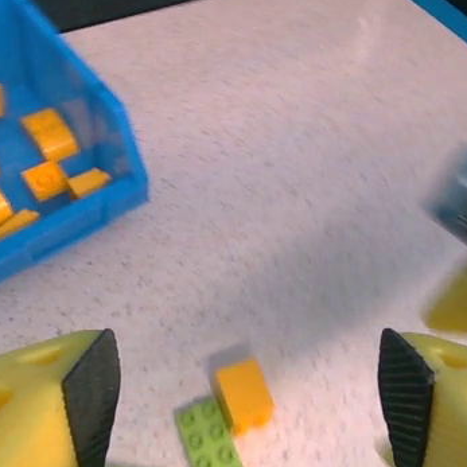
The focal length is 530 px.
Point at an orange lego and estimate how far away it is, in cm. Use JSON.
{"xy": [244, 392], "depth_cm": 36.6}
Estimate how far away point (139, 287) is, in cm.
43.9
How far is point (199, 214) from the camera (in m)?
0.494
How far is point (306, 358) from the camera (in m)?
0.420
